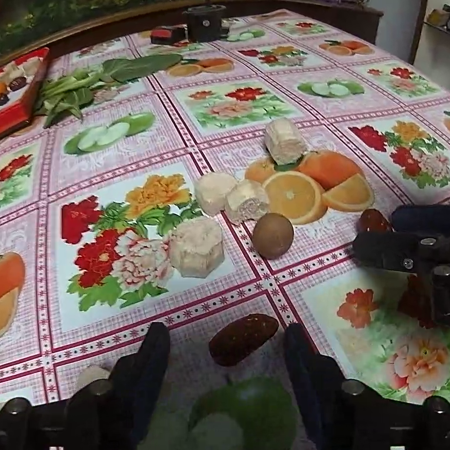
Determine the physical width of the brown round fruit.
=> approx. 21 mm
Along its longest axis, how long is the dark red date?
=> approx. 31 mm
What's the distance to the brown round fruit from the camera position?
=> approx. 144 mm
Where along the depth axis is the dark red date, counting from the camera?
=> approx. 119 mm
